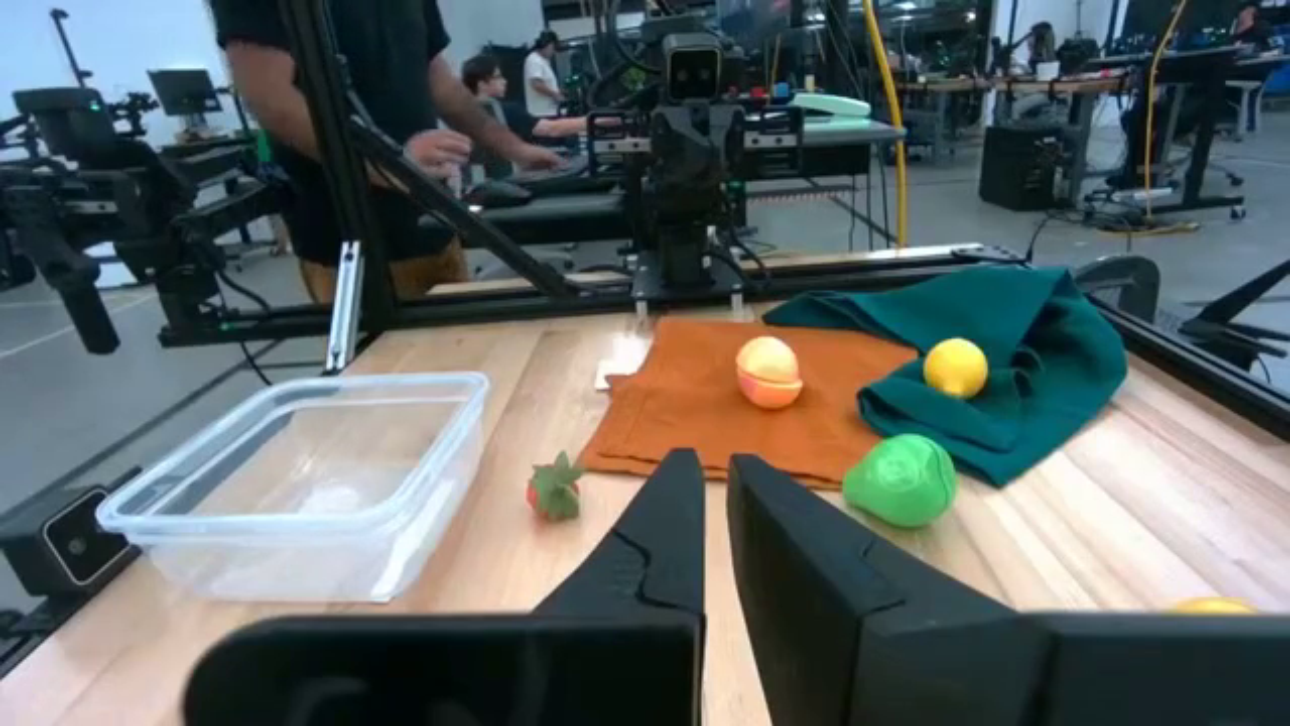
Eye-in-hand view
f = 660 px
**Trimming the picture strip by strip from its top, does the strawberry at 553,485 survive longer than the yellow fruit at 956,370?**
yes

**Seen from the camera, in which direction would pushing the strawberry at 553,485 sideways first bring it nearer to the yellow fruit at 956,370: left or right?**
right

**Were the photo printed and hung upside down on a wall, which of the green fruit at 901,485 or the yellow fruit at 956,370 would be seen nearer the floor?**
the yellow fruit

